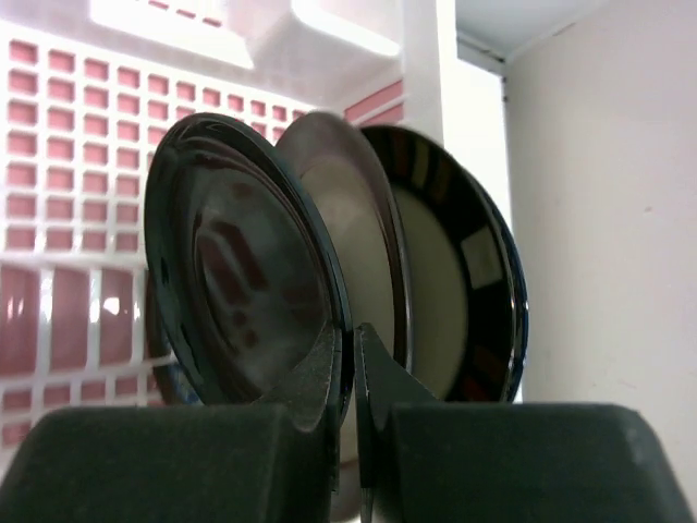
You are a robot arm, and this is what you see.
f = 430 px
Q1. Of the upright black plate near (241,274) and point (112,123), is the latter farther from the camera? Answer in JSON.
A1. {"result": true}

Q2. What distance is the rack near (65,163) from the camera at, in centimeters? No need to be exact. Answer in JSON.
A2. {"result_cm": 28}

Q3. Determine whether point (51,393) is located at a distance greater than 60 centimeters from the camera. Answer in JSON.
A3. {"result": false}

Q4. Under 58 centimeters from the camera, point (166,365)? Answer in JSON.
A4. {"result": true}

